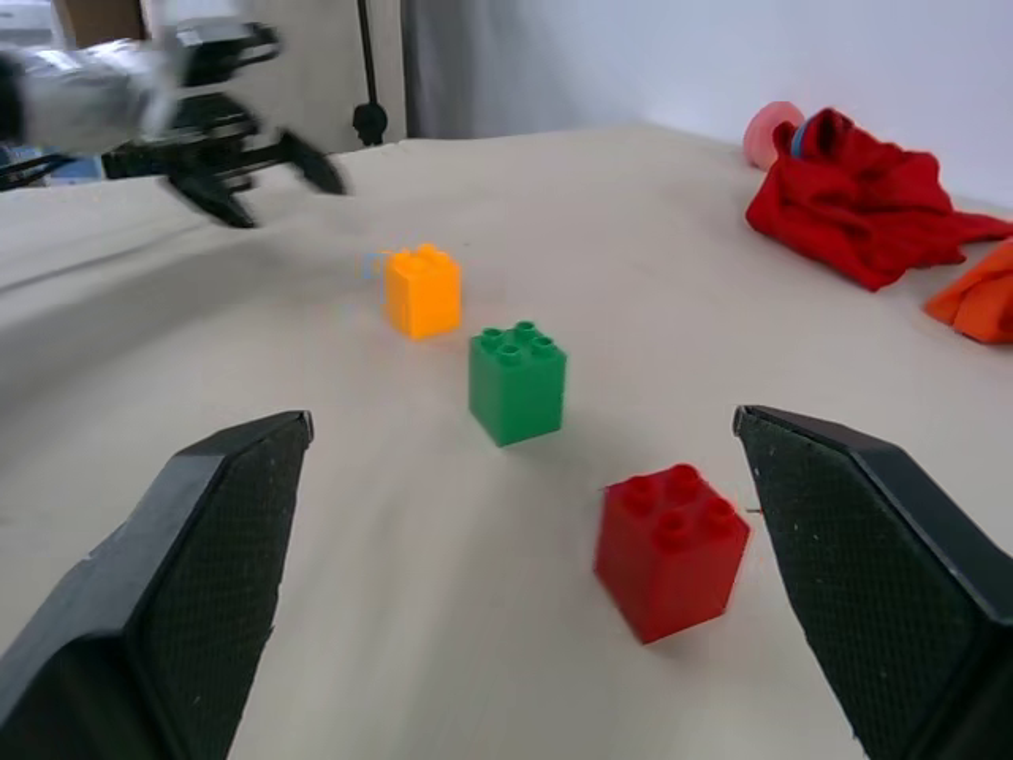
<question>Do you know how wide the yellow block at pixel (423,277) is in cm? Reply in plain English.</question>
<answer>The yellow block at pixel (423,277) is approximately 4.0 centimetres in width.</answer>
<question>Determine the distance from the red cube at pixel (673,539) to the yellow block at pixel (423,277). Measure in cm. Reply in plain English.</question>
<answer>The distance separating the red cube at pixel (673,539) and the yellow block at pixel (423,277) is roughly 20.7 centimetres.</answer>
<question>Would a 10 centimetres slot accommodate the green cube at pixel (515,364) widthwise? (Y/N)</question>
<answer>Y</answer>
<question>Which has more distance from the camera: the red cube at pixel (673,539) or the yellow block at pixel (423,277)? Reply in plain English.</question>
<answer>Of the yellow block at pixel (423,277) and the red cube at pixel (673,539), the one with the larger depth is the yellow block.</answer>
